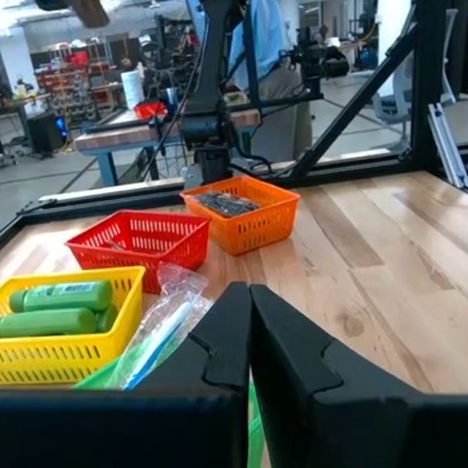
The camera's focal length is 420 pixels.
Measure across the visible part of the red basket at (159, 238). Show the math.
Actual size: about 16.6 cm
Edge pixels: (66, 245), (205, 257)
Apparent size = sqrt((205 - 66)^2 + (257 - 245)^2) = 140 px
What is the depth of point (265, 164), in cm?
80.9
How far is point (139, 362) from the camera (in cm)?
26.3
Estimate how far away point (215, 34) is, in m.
0.73
